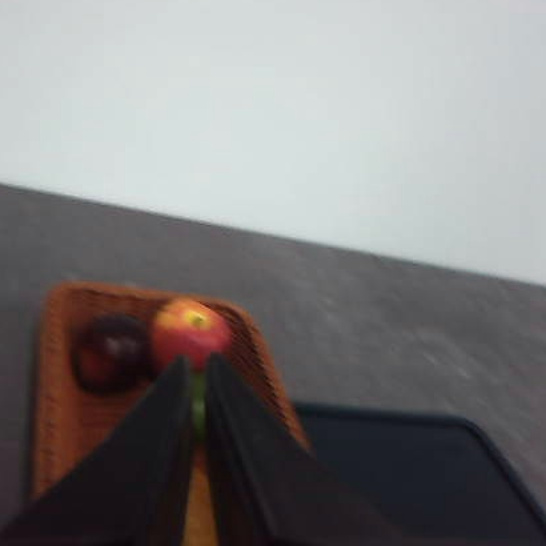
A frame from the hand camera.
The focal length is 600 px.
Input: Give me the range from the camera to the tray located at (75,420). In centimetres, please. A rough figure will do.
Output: 47
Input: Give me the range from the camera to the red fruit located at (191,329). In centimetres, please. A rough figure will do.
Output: 50
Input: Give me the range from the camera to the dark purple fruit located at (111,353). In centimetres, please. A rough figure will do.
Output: 48
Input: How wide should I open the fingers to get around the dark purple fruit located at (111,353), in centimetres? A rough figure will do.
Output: 6
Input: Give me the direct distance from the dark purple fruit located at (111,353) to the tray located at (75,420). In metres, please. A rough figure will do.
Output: 0.06
